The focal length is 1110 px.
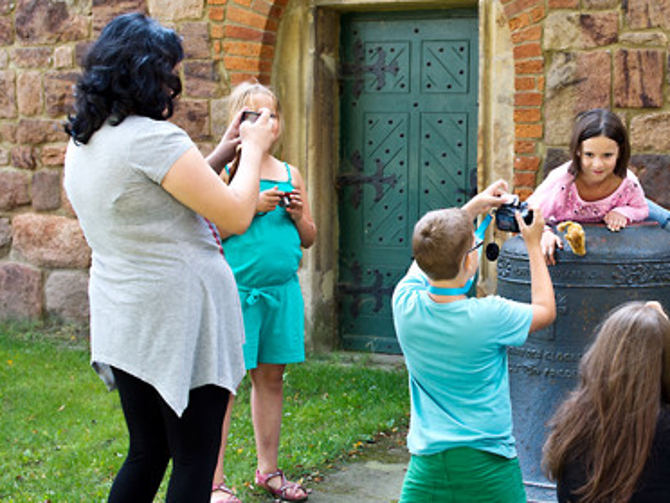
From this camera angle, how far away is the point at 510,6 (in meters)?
6.90

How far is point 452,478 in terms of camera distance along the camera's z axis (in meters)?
3.32

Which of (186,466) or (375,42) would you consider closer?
(186,466)

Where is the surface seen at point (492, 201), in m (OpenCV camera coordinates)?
(0.48, -0.16, 3.41)

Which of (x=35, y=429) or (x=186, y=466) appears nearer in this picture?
(x=186, y=466)

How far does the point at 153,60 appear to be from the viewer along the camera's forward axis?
308 cm

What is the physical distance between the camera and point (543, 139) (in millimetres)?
6869

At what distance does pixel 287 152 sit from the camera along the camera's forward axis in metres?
7.89

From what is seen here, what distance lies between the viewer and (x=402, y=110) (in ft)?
25.6

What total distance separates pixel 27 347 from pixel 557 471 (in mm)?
5969

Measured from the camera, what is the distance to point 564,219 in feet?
13.7

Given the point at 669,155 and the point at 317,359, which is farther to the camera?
the point at 317,359

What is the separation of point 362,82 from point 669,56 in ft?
7.46

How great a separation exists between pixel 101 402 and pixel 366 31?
321cm

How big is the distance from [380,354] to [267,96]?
4065mm

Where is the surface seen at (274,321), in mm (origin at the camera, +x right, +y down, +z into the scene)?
(-240, 281, 4466)

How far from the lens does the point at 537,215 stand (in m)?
3.44

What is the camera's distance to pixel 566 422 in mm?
2946

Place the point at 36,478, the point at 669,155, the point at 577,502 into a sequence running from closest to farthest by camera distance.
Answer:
the point at 577,502
the point at 36,478
the point at 669,155

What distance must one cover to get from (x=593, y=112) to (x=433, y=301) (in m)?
1.28

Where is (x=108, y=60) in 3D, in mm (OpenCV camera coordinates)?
(-605, -511, 3078)

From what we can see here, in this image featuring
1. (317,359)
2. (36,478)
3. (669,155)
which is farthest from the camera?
(317,359)

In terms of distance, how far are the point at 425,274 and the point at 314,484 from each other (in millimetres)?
1908
